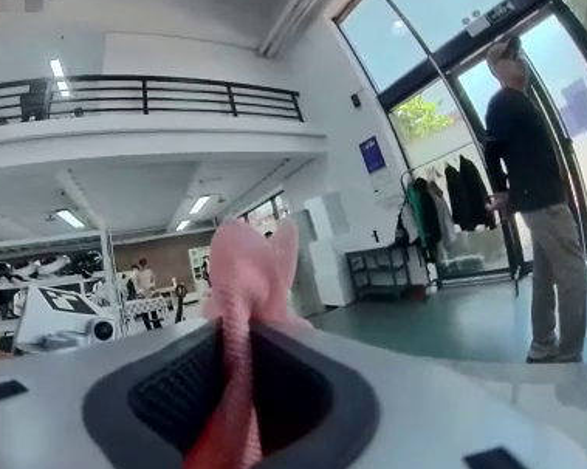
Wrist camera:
Query: Point [53, 149] is how far from the camera?
Result: As far as I can tell, point [53, 149] is 1.56 metres from the camera.
Query: What margin of depth does point [293, 155] have over point [414, 271]?
Result: The distance from the camera to point [293, 155] exceeds that to point [414, 271] by 0.55 metres.
Query: Estimate how far point [380, 208] lies from point [408, 33] in the physical scene.
Result: The 3D distance between point [408, 33] and point [380, 208] comes to 2.49 metres.
Query: How far from the camera would you say point [380, 208] is?
Result: Point [380, 208] has a depth from the camera of 3.28 metres.
Query: Depth estimate for point [51, 186], please.
Result: In camera coordinates, point [51, 186] has a depth of 2.27 metres.
